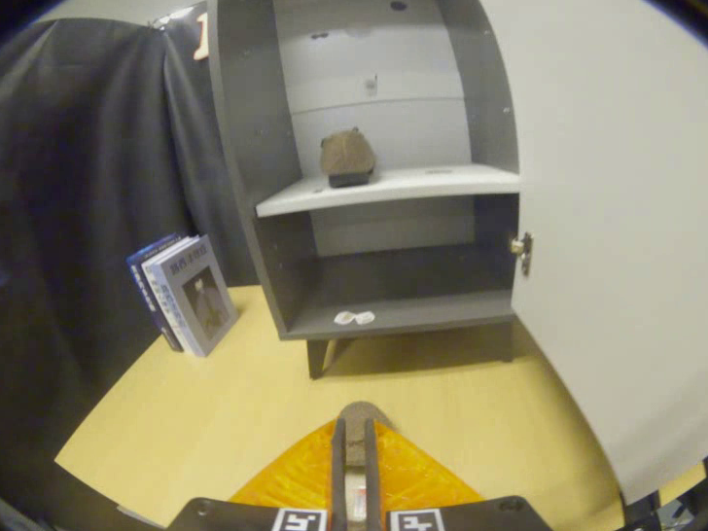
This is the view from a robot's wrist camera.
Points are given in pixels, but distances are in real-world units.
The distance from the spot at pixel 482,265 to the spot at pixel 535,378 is 254 millimetres.
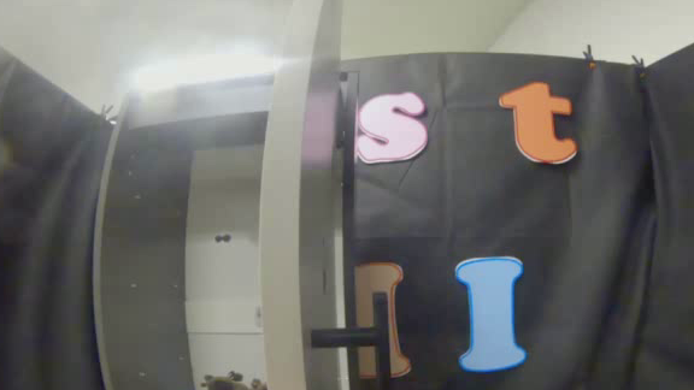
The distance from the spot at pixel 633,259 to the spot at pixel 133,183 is 993 millimetres.
